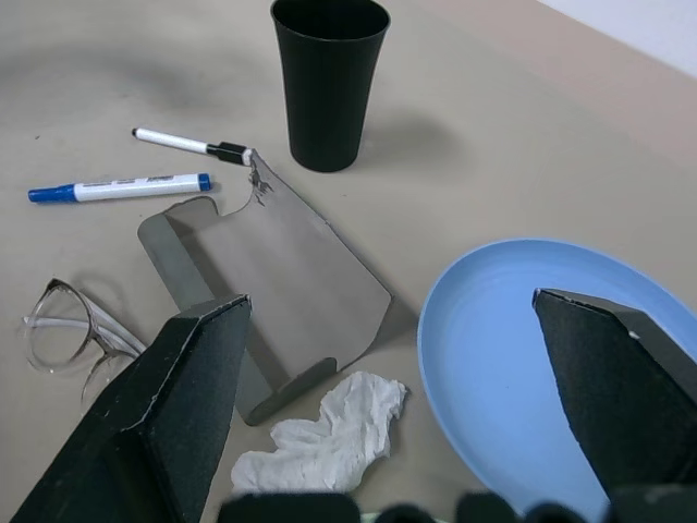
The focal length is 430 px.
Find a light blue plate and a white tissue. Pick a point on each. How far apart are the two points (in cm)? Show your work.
Light blue plate: pixel (487, 376), depth ≈ 25.2 cm
White tissue: pixel (322, 454), depth ≈ 22.1 cm
Offset in the image plane ≈ 10.1 cm
Depth offset = 25.2 - 22.1 = 3.1 cm
Distance = √(offset in the image plane² + depth offset²) = √(10.1² + 3.1²) = 10.6 cm
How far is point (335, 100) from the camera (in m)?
0.301
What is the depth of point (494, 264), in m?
0.292
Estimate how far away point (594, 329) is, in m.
0.081
